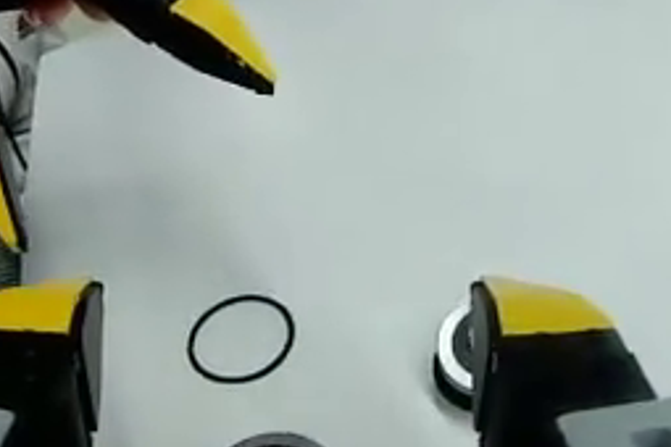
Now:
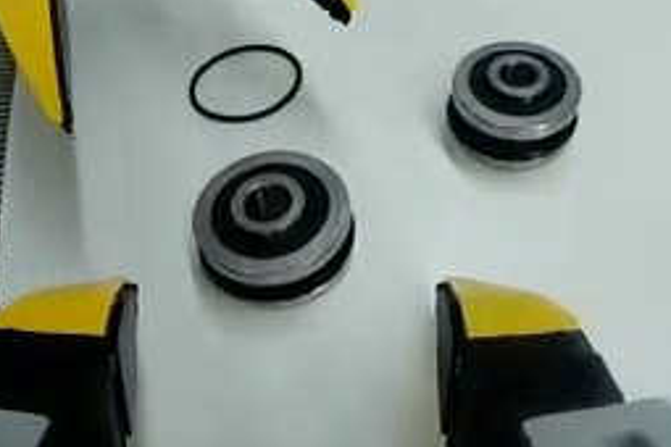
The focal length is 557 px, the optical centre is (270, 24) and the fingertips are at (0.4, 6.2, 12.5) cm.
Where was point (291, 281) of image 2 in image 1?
out of view
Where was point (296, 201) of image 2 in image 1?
out of view
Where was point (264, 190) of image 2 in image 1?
out of view
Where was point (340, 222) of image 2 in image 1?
out of view
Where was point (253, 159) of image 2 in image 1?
[252, 440]
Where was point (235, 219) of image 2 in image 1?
out of view
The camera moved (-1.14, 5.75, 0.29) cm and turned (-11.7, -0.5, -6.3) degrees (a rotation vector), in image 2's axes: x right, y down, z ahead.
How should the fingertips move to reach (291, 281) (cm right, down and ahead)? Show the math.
Match in image 1: out of view, so can't triangulate
Depth by eye ≈ 12.4 cm
Right of the camera ≈ 0.5 cm
Down from the camera ≈ 6.2 cm
Offset = (right, down, depth) − fingertips = (0.5, 6.2, 12.4) − (0.4, 6.2, 12.5) = (0.1, 0.0, -0.1) cm
Would closing now pinch that exact spot? yes
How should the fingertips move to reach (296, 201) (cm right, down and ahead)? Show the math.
Match in image 1: out of view, so can't triangulate
Depth by eye ≈ 13.7 cm
Right of the camera ≈ 0.7 cm
Down from the camera ≈ 4.5 cm
Offset = (right, down, depth) − fingertips = (0.7, 4.5, 13.7) − (0.4, 6.2, 12.5) = (0.3, -1.7, 1.2) cm
Would closing now pinch that exact spot? maybe
